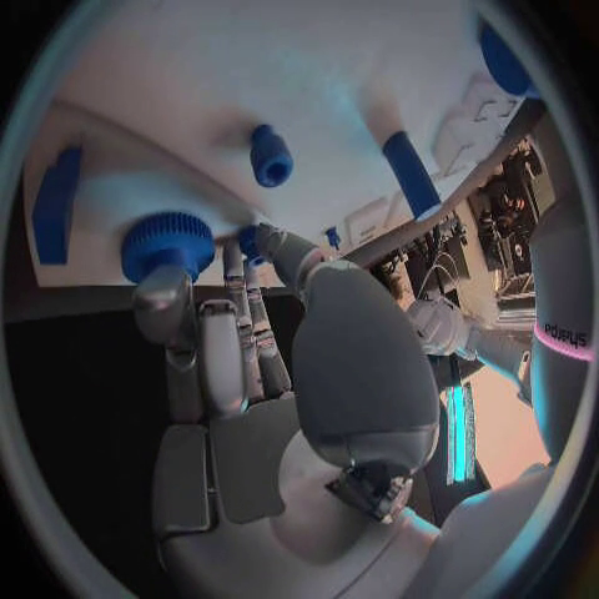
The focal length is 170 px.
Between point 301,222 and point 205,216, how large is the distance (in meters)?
0.083

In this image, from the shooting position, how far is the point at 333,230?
7.25 inches

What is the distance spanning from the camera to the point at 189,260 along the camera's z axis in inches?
3.57

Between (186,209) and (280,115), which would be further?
(186,209)

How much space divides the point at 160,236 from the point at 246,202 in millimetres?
52

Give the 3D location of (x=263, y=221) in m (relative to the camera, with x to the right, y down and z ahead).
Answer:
(-0.023, -0.048, 0.122)

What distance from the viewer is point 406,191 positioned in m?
0.072

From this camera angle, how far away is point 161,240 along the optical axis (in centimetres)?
7.1

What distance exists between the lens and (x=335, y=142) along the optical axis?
2.89 inches

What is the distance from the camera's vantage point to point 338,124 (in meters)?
0.063

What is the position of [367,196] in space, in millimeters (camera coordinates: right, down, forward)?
(69, -78, 139)

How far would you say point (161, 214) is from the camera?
0.227ft

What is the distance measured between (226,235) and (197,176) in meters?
0.055

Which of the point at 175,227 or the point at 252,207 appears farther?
the point at 252,207

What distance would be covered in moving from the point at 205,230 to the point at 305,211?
0.253 ft

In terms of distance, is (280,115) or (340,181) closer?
(280,115)

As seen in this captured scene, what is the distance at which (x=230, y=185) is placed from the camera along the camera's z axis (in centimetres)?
7.6
